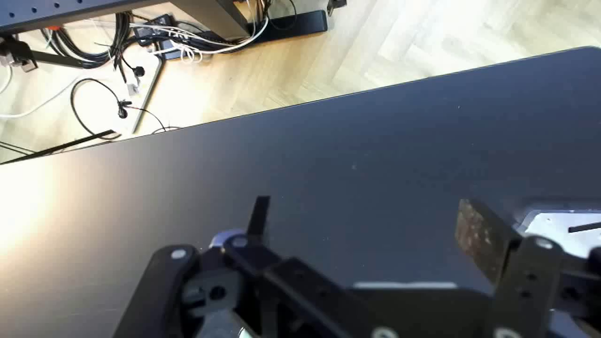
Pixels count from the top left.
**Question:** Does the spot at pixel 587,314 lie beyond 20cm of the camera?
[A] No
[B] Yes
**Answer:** A

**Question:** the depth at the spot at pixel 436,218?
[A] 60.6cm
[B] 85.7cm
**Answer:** A

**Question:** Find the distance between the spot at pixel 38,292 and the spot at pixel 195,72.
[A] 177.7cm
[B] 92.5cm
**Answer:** B

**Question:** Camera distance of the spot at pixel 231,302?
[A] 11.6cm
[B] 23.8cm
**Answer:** A

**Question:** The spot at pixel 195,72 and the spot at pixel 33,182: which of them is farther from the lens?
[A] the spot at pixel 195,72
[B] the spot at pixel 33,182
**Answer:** A

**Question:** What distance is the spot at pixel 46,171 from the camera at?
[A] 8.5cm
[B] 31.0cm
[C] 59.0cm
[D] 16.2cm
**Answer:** C

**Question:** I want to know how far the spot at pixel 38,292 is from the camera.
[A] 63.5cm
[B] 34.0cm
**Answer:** A

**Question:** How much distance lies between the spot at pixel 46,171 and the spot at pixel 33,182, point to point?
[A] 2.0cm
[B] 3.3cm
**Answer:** B

